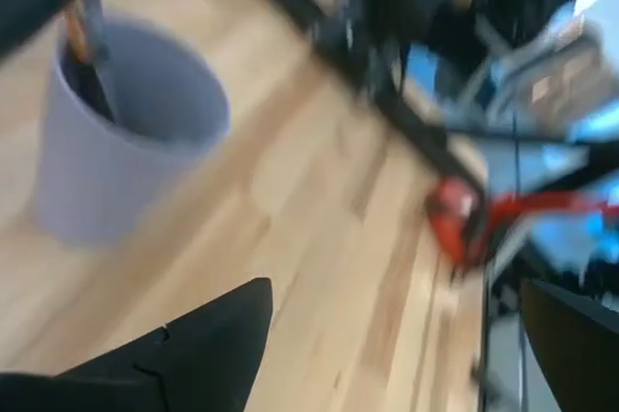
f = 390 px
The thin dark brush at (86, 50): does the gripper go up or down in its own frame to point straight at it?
up
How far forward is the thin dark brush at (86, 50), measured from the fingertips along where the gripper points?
88 millimeters
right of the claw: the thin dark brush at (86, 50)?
no
